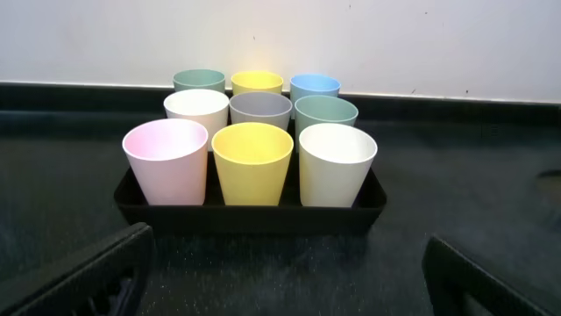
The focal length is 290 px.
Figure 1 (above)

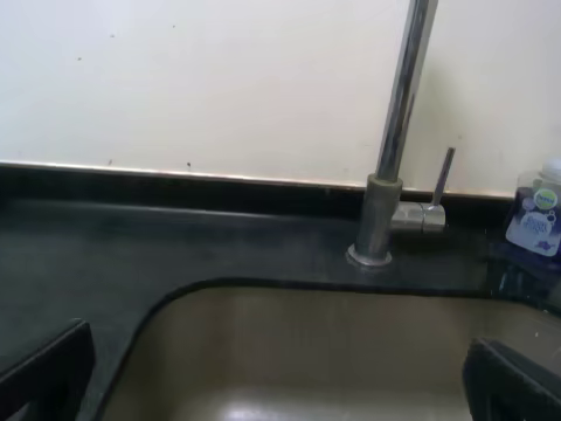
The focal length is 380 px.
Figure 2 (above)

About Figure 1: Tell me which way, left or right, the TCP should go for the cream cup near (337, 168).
Right.
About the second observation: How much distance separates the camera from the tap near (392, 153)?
37.6 cm.
